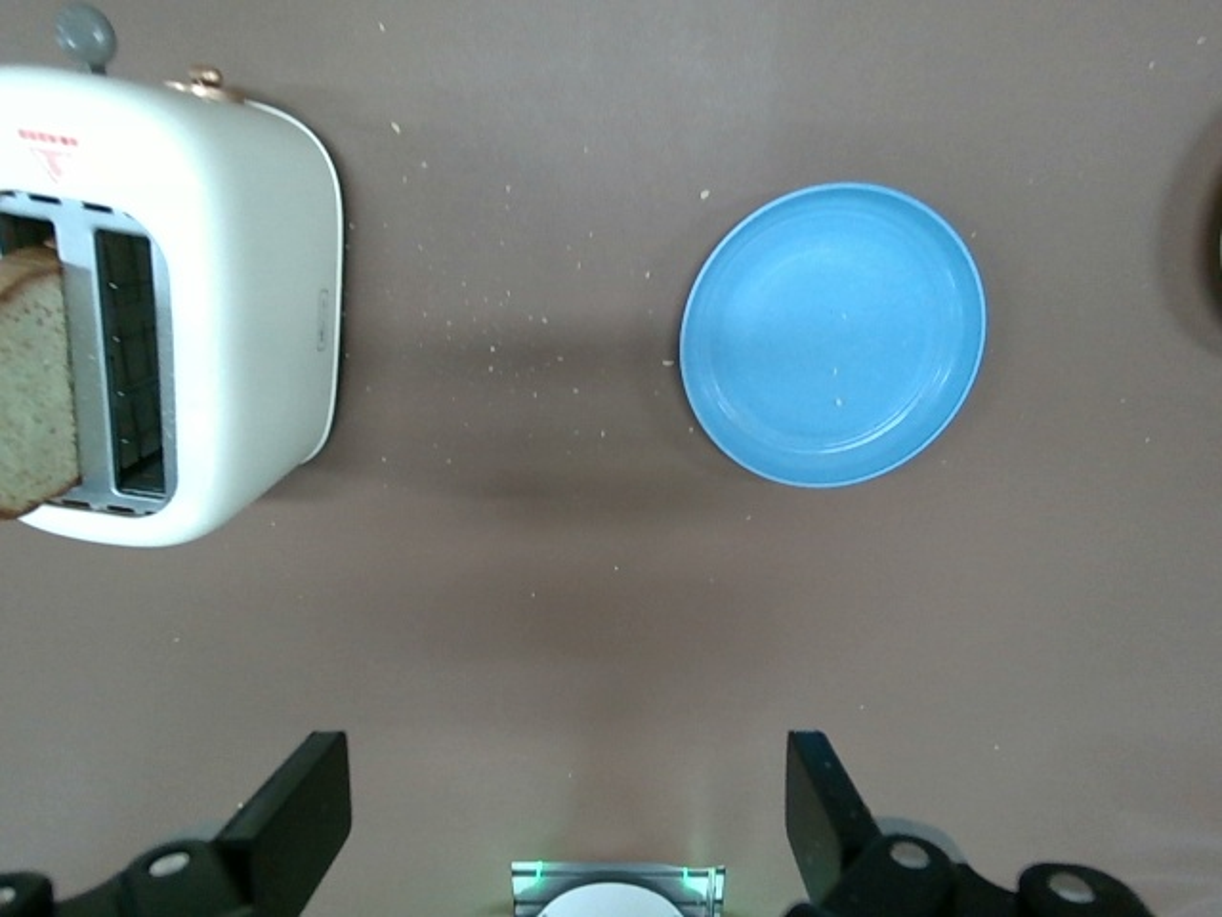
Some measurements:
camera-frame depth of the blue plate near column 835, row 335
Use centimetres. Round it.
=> approximately 50 centimetres
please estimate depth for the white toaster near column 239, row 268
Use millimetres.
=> approximately 348 millimetres
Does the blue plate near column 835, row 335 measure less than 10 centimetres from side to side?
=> no
